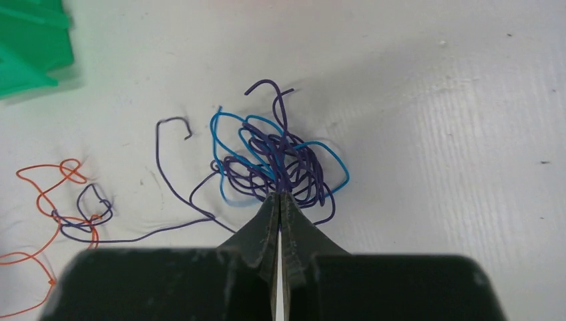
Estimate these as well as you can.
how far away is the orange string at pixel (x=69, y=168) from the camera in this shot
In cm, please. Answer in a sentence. That's 28.3cm.
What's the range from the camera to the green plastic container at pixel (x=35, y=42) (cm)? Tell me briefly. 22.7cm, roughly.
